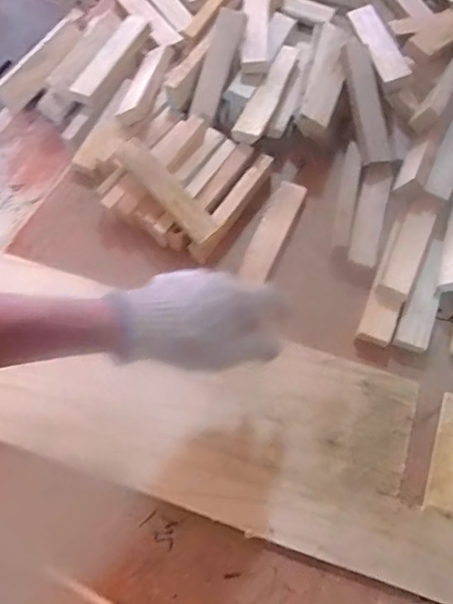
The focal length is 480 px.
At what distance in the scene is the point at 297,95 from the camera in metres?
0.627

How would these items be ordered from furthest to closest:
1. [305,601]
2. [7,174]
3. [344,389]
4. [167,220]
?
[7,174] → [167,220] → [344,389] → [305,601]

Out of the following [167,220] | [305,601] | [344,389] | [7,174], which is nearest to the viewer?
[305,601]

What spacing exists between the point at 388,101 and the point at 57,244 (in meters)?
0.455

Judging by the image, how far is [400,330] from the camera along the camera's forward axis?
54.1 centimetres

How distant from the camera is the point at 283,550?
0.475 metres

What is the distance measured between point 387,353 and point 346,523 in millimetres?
183

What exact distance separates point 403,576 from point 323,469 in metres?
0.119

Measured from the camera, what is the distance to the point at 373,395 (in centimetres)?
52.5

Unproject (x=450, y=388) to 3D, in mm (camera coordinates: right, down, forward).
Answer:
(246, 95, 532)

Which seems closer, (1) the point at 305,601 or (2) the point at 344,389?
(1) the point at 305,601

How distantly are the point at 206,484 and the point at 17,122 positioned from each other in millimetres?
558

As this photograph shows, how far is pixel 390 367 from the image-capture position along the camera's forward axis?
53.5cm

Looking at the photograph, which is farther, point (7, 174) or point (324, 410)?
point (7, 174)

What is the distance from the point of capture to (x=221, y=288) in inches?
15.06

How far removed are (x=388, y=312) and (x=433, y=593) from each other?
0.279 metres

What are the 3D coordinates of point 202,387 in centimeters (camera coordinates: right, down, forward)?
(-2.6, 9.2, 52.0)

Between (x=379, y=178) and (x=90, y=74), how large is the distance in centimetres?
41.0

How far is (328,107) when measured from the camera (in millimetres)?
599

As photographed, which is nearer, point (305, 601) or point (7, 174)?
point (305, 601)

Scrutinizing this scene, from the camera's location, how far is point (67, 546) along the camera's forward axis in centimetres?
47.3

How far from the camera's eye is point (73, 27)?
69.6cm

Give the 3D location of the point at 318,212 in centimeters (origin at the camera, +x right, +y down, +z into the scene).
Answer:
(11.7, -11.4, 61.2)
